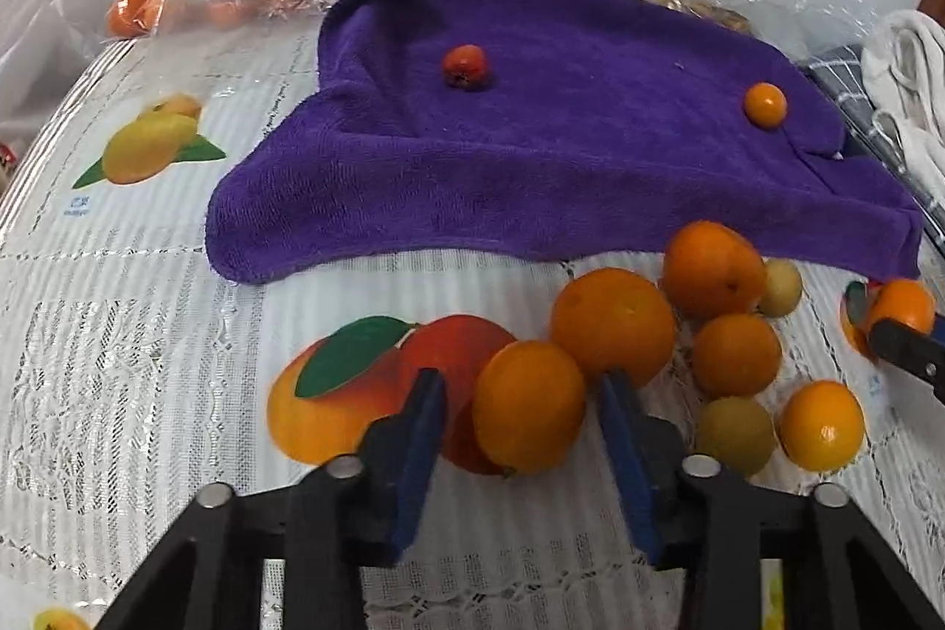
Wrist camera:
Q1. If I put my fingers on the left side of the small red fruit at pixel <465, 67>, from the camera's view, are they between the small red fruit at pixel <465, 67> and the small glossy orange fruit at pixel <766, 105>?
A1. No.

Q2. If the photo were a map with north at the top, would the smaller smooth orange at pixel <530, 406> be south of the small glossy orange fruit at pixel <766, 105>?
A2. Yes.

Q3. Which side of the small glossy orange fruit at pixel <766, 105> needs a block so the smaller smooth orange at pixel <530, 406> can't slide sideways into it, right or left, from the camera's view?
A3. Left.

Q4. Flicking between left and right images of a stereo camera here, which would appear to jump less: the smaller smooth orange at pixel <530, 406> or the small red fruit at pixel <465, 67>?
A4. The small red fruit.

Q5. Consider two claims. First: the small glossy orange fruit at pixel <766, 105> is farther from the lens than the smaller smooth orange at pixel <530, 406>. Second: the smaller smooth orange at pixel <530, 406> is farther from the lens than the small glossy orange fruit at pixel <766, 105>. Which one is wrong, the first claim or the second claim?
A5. The second claim.

